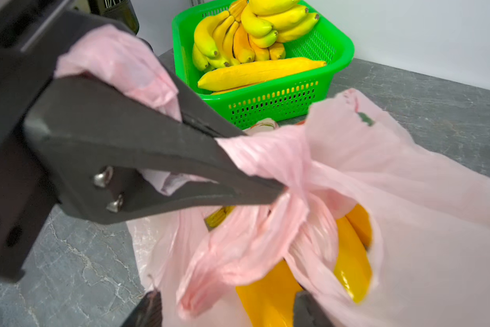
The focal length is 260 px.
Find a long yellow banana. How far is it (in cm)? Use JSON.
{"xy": [247, 73], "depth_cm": 42.4}
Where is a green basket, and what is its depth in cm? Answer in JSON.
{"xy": [279, 100], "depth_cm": 39.4}
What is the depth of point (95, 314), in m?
0.291
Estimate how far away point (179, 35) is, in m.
0.521
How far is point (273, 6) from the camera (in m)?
0.449
